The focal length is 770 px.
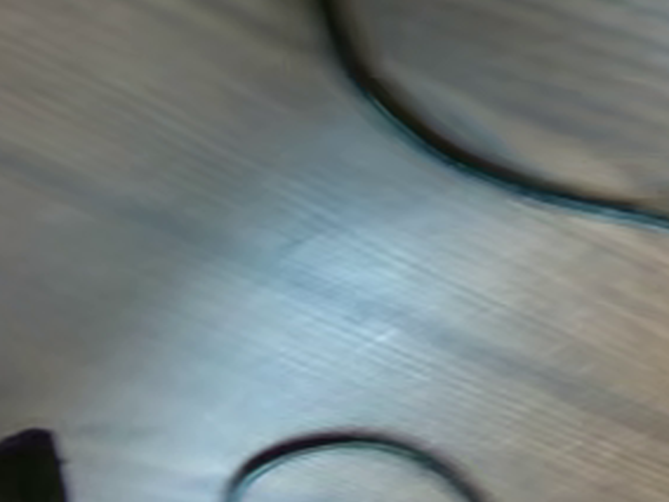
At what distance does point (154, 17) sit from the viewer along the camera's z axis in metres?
0.204

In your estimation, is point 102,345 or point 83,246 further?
point 102,345

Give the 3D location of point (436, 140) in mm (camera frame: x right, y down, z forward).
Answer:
(28, -30, 207)

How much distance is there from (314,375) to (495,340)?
62mm

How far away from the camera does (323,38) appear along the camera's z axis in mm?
198

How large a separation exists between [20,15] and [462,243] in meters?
0.135

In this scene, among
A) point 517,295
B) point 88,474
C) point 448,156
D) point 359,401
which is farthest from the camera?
point 88,474

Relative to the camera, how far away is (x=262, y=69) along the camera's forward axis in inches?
8.10

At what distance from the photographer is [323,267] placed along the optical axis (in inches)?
9.30

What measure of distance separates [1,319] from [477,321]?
0.513 ft

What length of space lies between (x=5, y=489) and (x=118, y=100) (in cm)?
14.6

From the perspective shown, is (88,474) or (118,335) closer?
(118,335)

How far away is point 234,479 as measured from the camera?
292 millimetres

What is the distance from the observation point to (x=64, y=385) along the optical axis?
28.0 cm

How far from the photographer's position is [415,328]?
0.243 metres

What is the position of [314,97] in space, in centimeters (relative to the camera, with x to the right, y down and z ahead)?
(-0.5, -4.2, 20.8)

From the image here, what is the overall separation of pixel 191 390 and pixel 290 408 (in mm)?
34

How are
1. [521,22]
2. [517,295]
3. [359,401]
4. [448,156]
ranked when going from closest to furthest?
[521,22]
[448,156]
[517,295]
[359,401]

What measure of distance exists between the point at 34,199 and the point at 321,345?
9.8cm

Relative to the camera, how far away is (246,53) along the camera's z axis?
204 mm

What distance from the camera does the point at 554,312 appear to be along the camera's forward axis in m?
0.230

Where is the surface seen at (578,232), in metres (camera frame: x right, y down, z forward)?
(0.071, -0.005, 0.215)

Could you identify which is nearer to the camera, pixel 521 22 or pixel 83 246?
pixel 521 22
